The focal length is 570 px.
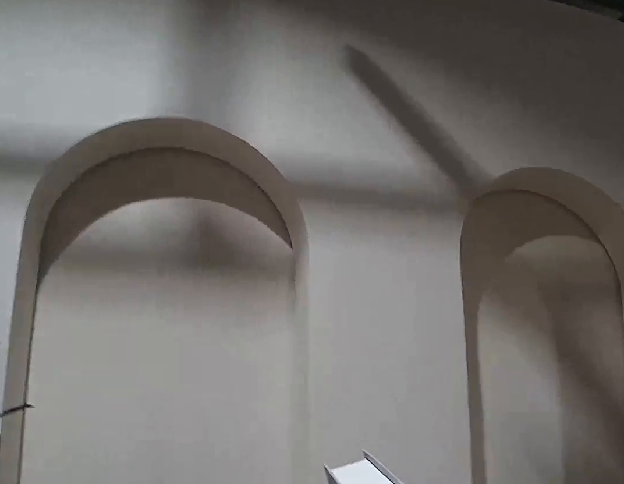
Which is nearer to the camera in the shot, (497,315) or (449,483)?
(449,483)

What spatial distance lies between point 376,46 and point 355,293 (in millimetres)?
899

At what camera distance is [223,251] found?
183.8cm

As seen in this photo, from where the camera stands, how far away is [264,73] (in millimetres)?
1891

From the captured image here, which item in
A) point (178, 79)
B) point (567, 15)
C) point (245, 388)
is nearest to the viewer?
point (245, 388)

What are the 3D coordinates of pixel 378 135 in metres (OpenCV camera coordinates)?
(0.213, -0.352, 1.901)

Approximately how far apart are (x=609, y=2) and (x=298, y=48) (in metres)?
1.52

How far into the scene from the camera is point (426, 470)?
5.002ft

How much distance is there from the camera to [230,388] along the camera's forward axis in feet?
5.52

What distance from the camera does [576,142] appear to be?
2.10 metres

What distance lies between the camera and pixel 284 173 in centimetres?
177.4

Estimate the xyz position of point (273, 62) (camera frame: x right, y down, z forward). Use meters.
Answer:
(-0.123, -0.583, 1.913)

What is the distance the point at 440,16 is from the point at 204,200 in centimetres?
110.7

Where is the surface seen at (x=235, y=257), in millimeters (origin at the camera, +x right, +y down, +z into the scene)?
(-247, 39, 1839)

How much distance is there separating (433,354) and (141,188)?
106.4 centimetres

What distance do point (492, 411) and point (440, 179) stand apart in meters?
0.80

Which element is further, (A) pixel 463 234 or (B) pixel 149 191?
(A) pixel 463 234

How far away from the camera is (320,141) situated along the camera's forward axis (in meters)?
1.84

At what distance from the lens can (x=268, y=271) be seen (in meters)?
1.85

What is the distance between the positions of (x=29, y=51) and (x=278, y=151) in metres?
0.81

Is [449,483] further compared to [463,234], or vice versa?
[463,234]

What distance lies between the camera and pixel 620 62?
233.2 centimetres

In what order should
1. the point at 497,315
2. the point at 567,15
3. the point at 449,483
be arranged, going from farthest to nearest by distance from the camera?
the point at 567,15, the point at 497,315, the point at 449,483
